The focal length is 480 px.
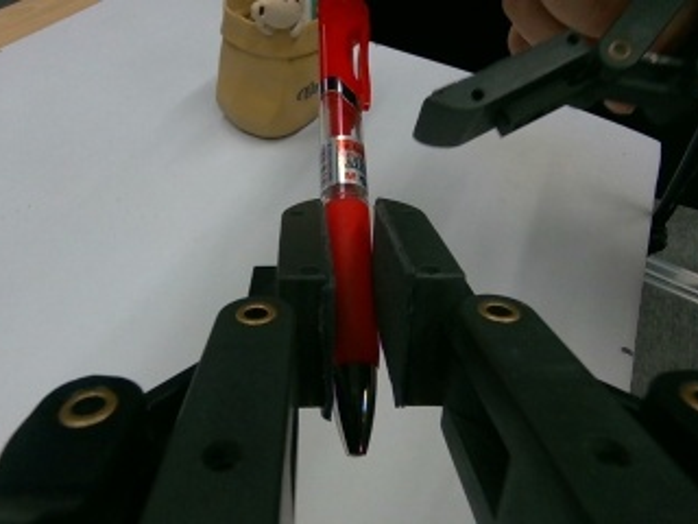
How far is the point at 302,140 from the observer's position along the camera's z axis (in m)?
0.335

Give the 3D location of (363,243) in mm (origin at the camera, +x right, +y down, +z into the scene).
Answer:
(3, -4, 99)

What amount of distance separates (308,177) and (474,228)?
0.110 meters

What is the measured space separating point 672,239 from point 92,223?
1484mm

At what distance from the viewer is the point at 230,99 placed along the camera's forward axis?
0.315 meters

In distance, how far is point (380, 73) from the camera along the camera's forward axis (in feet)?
1.322

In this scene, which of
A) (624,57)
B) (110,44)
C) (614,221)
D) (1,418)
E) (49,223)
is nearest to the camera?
(624,57)

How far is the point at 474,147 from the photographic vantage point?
0.352m

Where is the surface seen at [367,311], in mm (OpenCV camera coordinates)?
(3, 9, 92)

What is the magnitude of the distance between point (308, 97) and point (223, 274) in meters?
0.140

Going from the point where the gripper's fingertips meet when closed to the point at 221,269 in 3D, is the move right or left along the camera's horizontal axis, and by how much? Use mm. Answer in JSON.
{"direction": "left", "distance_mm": 68}

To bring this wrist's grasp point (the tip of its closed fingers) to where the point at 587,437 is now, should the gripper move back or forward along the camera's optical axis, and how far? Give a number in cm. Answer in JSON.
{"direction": "back", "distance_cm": 6.0}

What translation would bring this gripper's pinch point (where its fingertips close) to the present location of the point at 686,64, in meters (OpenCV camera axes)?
(0.087, -0.045, 0.016)

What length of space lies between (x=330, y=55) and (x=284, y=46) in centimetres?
17.1

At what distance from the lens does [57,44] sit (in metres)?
0.381

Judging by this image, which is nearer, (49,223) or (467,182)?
(49,223)

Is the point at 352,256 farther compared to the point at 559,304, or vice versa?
the point at 559,304

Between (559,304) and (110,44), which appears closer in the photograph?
(559,304)

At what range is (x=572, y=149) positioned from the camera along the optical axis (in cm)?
36.4

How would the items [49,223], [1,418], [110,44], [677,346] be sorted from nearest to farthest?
[1,418] < [49,223] < [110,44] < [677,346]

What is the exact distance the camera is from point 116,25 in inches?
16.13

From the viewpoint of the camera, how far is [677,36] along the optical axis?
129 millimetres

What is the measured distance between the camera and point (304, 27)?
0.921ft

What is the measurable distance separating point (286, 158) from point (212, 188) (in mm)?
56

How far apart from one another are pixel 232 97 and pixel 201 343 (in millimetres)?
173

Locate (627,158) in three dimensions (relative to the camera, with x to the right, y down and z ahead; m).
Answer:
(0.206, -0.077, 0.365)

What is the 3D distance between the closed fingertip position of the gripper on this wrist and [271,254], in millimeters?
165
